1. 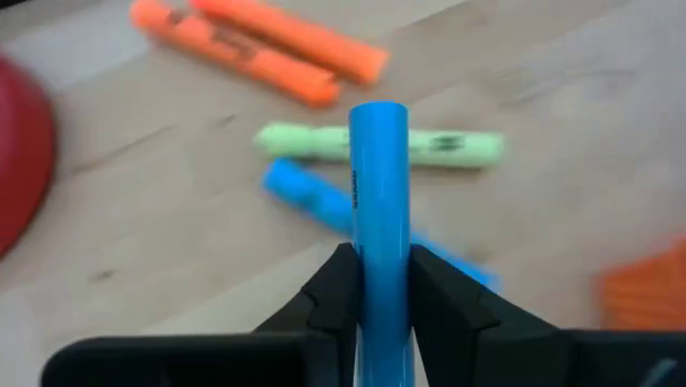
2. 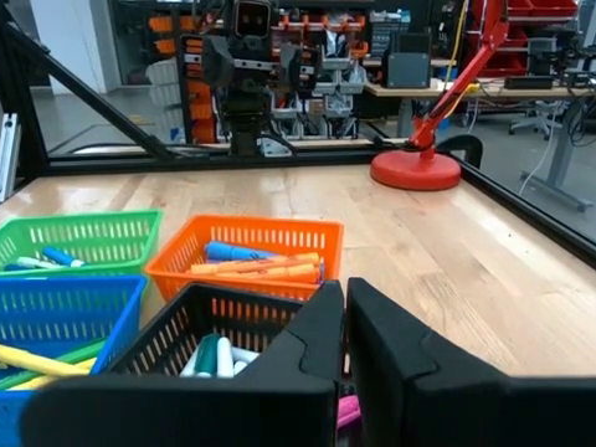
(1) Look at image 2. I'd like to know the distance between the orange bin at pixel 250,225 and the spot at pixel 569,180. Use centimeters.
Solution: 310.1
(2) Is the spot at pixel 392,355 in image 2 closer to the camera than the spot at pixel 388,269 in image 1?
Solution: Yes.
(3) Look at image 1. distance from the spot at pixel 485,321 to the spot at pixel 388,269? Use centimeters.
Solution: 3.9
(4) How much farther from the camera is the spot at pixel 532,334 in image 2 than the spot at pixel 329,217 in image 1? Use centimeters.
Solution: 16.3
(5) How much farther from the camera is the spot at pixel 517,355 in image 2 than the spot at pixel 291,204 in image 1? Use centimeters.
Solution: 12.8
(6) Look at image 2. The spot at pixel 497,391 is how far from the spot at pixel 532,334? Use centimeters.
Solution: 35.4
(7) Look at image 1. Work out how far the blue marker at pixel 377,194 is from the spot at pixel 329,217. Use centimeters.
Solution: 7.5
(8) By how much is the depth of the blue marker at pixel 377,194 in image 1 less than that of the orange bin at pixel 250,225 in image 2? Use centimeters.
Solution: 31.1
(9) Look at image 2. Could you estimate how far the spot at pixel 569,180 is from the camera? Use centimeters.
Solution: 280.1
